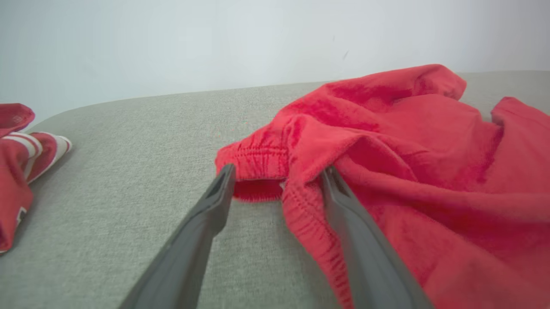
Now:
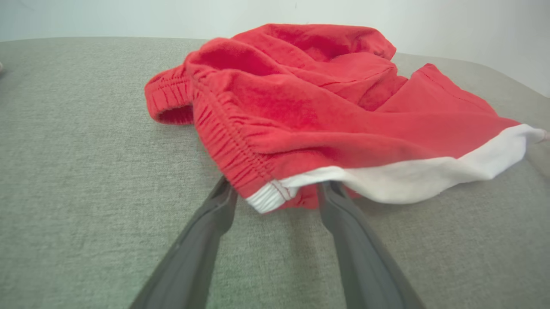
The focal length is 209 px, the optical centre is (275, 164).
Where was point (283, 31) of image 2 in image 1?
[341, 89]
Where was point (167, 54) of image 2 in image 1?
[217, 115]
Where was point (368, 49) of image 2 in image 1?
[435, 89]
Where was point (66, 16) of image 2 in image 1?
[124, 76]
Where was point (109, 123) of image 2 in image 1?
[169, 212]
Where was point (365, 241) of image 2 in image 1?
on the gripper
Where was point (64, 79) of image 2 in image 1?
[124, 155]
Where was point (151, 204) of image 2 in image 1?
out of view
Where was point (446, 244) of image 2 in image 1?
out of view
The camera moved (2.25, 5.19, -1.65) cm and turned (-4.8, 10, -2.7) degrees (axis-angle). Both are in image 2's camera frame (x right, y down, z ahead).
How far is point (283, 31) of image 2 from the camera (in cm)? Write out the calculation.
Match in image 1: (341, 89)
Lens distortion: small
Corrected for the turn = (341, 89) rotated by (4.8, -10, 2.7) degrees = (308, 74)
Disparity in y = 74 − 31 = 43 px
Pixels from centre = 74 − 164 = -90 px
Depth = (focal length × move down − pixels from centre × move ahead) ÷ disparity = (209 × 5.19 − (-90) × (-1.65)) ÷ 43 = (1084.71 − 148.5) ÷ 43 = 936.21 ÷ 43 = 21.8 cm
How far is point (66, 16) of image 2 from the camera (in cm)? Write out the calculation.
Match in image 1: (124, 76)
Lens distortion: too large to triangulate
Depth by eye ≈ 41.5 cm
